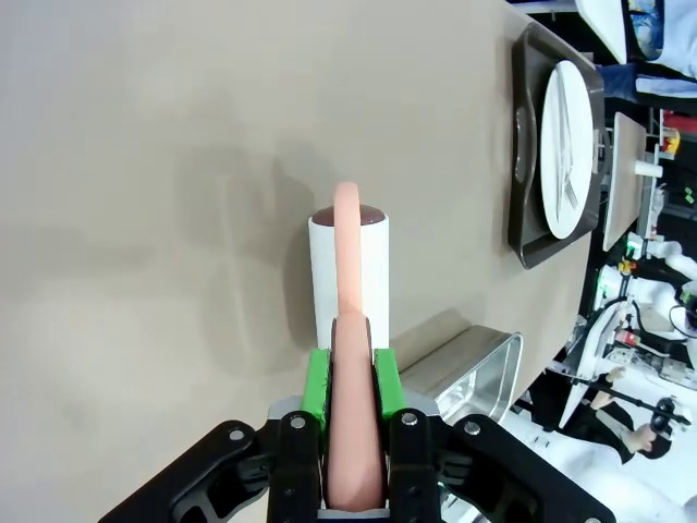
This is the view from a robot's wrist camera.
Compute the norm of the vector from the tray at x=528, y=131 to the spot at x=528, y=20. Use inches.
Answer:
5.8 inches.
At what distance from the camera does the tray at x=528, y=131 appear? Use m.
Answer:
0.389 metres.
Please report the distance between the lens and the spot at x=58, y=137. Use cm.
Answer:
13.5 centimetres.
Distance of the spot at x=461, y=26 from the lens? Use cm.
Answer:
29.3 centimetres.
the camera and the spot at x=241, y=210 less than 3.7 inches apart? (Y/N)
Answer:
N.
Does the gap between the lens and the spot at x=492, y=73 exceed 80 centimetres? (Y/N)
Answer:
N.
